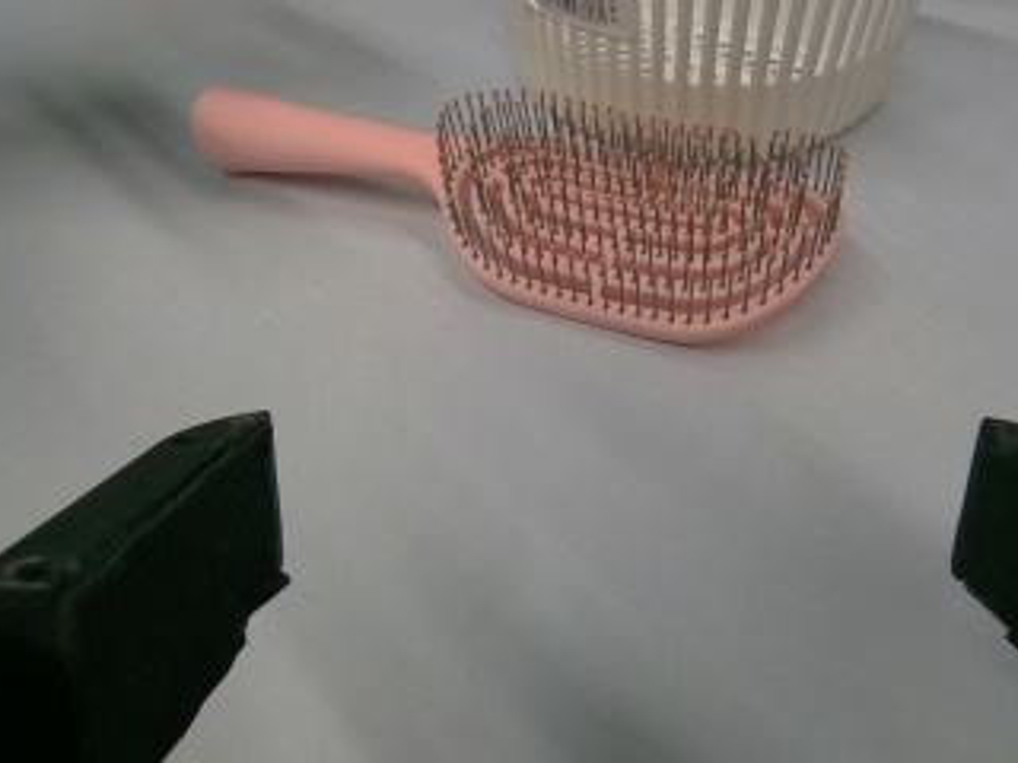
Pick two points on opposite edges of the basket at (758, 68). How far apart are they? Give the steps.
True size ~ 13.0 cm
Edges: (520, 68), (892, 68)
Size in pixels = 892 - 520 = 372 px
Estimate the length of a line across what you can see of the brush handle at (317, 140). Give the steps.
True size ~ 2.2 cm
Edges: (313, 174), (321, 111)
Size in pixels = sqrt((321 - 313)**2 + (174 - 111)**2) = 64 px
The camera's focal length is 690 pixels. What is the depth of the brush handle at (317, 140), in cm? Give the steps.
Depth = focal length * true size / size in pixels = 690 * 2.2 / 64 = 23.7 cm
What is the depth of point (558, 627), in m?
0.15
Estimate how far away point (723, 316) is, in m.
0.19
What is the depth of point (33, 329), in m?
0.23
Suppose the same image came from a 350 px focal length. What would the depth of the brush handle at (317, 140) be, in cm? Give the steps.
Depth = focal length * true size / size in pixels = 350 * 2.2 / 64 = 12.0 cm
